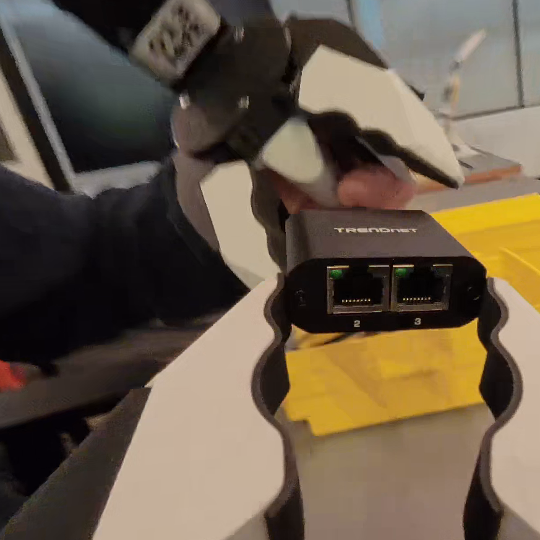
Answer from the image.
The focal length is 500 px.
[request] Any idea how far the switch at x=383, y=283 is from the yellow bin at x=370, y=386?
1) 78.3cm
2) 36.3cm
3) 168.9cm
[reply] 2)
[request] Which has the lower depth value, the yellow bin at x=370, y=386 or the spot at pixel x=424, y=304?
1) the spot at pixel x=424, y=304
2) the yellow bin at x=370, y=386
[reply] 1)
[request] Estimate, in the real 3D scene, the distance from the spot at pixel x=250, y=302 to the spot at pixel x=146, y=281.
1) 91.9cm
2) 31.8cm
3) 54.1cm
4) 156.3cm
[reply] 2)
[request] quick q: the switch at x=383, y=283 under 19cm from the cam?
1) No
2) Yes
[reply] 2)
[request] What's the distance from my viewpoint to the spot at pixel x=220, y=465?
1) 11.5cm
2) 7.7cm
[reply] 2)
